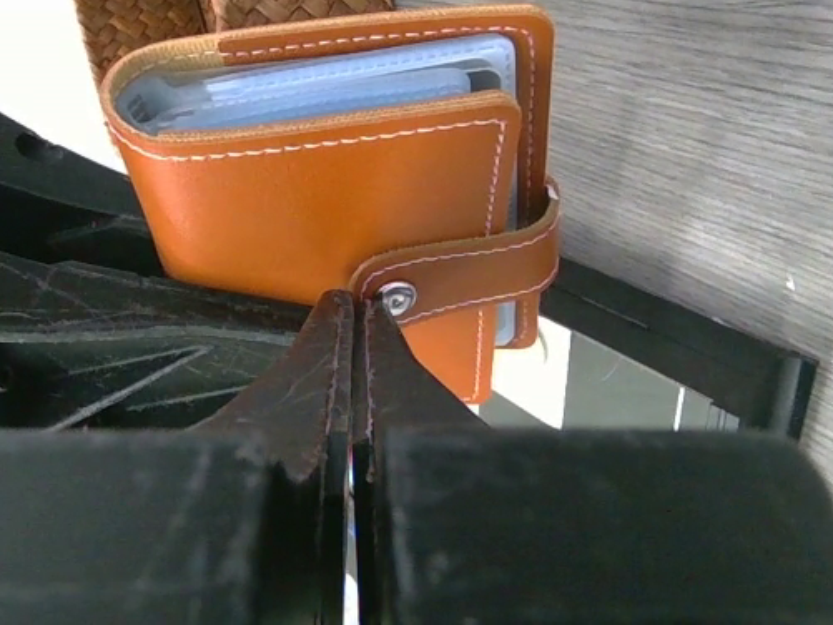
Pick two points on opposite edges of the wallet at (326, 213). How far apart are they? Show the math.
Physical size ~ 7.8 cm
Edge pixels: (149, 225), (558, 199)
Apparent size = sqrt((558 - 149)**2 + (225 - 199)**2) = 410 px
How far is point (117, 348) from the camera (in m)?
0.155
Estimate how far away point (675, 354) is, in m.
0.191
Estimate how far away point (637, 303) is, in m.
0.217
